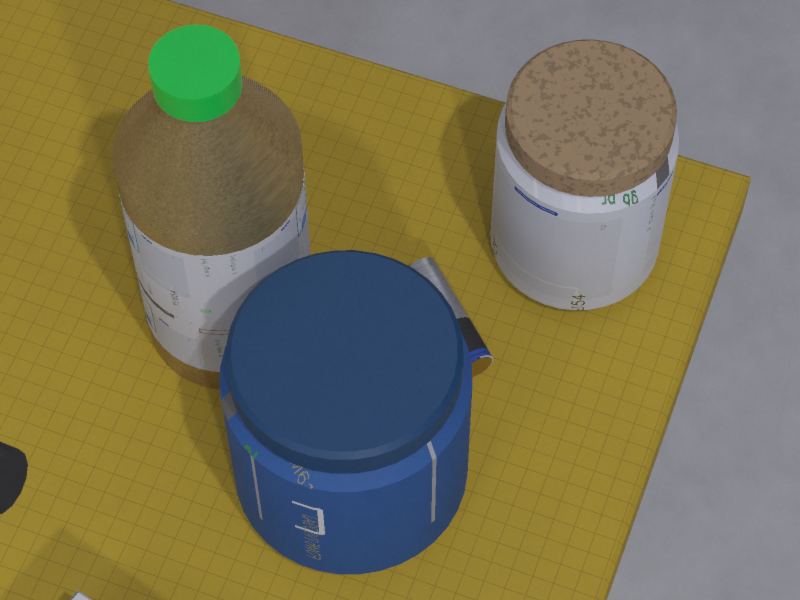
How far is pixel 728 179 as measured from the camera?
878mm

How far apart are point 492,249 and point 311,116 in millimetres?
101

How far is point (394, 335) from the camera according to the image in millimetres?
730

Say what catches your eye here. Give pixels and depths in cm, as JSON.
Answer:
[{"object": "bottle", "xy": [206, 194], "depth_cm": 72.1}]

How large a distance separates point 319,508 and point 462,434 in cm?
5.6

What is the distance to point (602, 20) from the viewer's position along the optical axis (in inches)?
70.64

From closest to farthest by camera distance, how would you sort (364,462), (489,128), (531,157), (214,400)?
(364,462), (531,157), (214,400), (489,128)

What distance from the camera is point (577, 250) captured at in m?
0.802

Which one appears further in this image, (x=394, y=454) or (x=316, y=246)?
(x=316, y=246)

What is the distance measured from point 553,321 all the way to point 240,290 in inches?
5.61

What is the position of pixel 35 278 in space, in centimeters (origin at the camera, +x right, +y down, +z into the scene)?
(-14.6, -0.9, 85.6)

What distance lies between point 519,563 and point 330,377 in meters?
0.123

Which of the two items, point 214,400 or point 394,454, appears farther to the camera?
point 214,400

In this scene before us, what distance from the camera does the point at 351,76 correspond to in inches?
35.61

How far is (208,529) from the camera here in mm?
802

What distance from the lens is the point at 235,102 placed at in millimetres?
706

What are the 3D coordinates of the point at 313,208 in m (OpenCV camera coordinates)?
(-0.035, -0.037, 0.872)

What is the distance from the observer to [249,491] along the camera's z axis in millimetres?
765
